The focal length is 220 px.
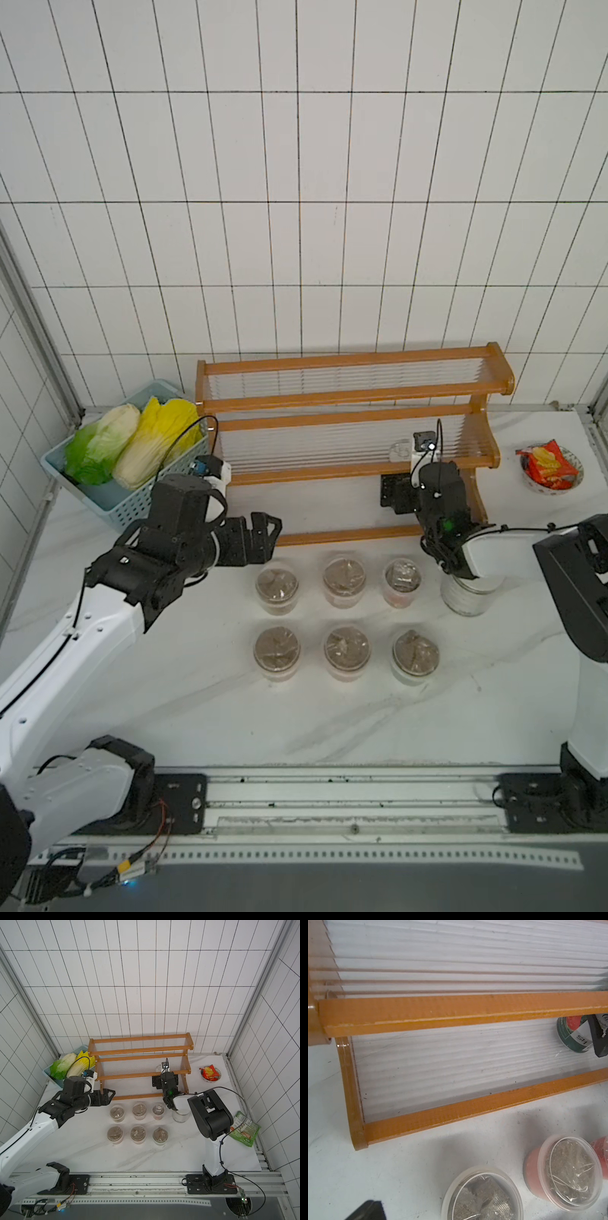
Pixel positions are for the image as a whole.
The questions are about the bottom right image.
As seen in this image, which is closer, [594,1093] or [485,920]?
[485,920]

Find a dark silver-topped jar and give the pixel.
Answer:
(573,1034)

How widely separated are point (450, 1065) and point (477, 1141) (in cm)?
10.1

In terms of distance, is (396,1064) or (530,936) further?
(396,1064)

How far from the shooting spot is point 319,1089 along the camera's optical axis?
26.2 cm

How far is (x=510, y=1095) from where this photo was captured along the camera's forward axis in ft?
1.022

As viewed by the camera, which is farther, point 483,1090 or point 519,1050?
point 519,1050

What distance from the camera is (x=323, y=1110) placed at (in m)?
0.256

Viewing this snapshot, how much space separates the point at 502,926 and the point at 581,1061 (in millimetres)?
269

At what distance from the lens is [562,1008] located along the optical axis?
6.85 inches

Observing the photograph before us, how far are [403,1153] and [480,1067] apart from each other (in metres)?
0.145

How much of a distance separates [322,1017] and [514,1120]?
254 mm

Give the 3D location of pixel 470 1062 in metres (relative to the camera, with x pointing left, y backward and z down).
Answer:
(-0.020, -0.319, -0.009)

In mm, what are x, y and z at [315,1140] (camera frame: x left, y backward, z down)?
(144, -244, 68)

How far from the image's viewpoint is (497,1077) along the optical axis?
1.056 ft

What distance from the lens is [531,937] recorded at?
21.8cm

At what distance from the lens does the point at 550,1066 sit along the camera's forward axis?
35.6cm

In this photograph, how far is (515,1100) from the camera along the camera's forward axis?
12.13 inches
